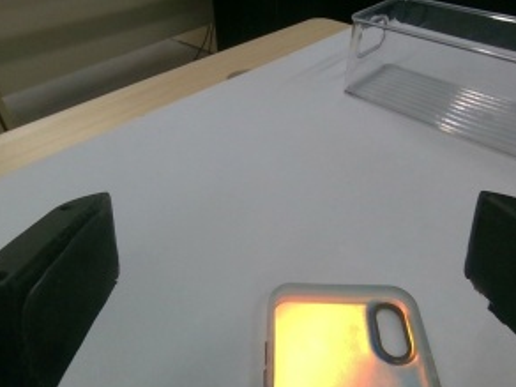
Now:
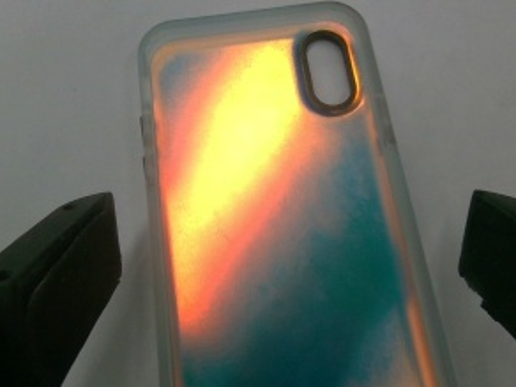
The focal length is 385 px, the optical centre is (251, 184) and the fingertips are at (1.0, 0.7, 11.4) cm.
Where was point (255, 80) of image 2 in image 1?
[341, 329]
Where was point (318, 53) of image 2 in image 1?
[384, 318]
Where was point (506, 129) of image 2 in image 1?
out of view
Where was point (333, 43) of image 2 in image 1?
[394, 312]
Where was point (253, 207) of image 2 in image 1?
out of view
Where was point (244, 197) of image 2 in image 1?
out of view
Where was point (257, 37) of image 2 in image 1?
[343, 301]
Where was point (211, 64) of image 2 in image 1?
[312, 313]
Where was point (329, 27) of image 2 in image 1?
[391, 301]
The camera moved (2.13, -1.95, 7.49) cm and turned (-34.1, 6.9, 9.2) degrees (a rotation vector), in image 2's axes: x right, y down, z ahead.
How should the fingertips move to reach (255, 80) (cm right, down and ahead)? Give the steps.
Match in image 1: (341, 329)
Lens distortion: small
Corrected for the turn = (341, 329) rotated by (34.1, -6.9, -9.2) degrees = (293, 80)
Shift in x = 293 - 255 = 38 px
Pixels from centre = 293 - 251 = 42 px
Depth = (focal length * move right - pixels from centre * move ahead) / shift = (385 * 2.13 - 42 * 7.49) / 38 = (820.05 - 314.58) / 38 = 505.47 / 38 = 13.3 cm
Right of the camera = (x - centre x) * depth / focal length = (255 - 251) * 13.3 / 385 = 0.1 cm
Down from the camera = (y - centre y) * depth / focal length = (80 - 184) * 13.3 / 385 = -3.6 cm
From the fingertips = (right, down, depth) - fingertips = (0.1, -3.6, 13.3) - (1.0, 0.7, 11.4) = (-0.9, -4.3, 1.9) cm
Between the fingers? no
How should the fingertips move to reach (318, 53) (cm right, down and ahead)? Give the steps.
Match in image 1: (384, 318)
Lens distortion: small, but the shift is too small to rely on once the turn is undone
Depth by eye: about 13.4 cm
Right of the camera = (x - centre x) * depth / focal length = (318 - 251) * 13.4 / 385 = 2.3 cm
Down from the camera = (y - centre y) * depth / focal length = (53 - 184) * 13.4 / 385 = -4.6 cm
From the fingertips = (right, down, depth) - fingertips = (2.3, -4.6, 13.4) - (1.0, 0.7, 11.4) = (1.3, -5.3, 2.0) cm
Between the fingers? no
